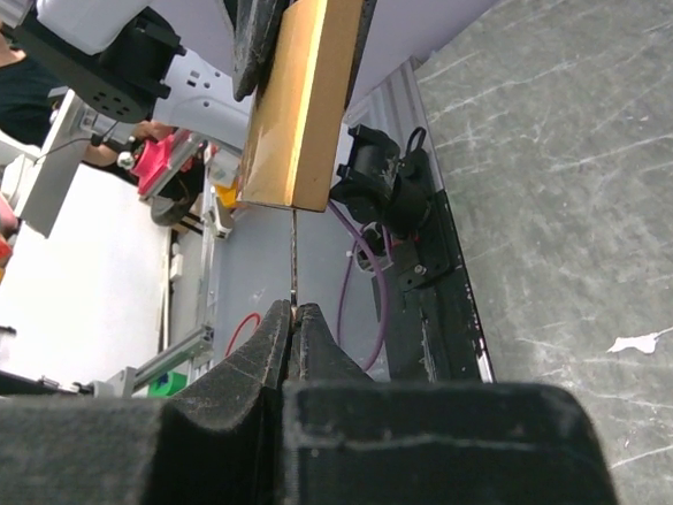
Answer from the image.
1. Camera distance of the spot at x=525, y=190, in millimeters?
536 millimeters.
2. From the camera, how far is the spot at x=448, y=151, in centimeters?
64.6 centimeters.
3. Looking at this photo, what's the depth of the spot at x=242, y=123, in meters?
0.483 meters.
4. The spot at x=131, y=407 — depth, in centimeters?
3.3 centimeters.
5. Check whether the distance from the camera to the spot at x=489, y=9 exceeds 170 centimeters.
No.
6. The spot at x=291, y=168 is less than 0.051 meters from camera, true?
No.
